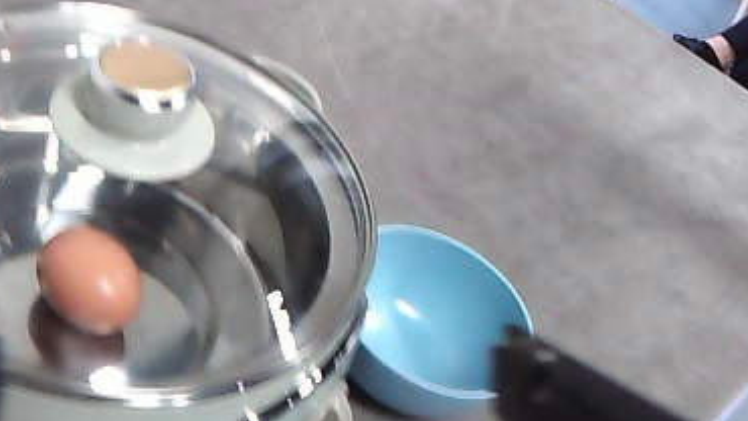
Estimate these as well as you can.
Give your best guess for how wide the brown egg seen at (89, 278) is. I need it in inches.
2.1
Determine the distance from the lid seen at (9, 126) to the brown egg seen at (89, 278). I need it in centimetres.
9.2
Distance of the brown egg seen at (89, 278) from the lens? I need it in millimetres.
424
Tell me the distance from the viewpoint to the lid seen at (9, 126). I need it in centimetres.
45.7
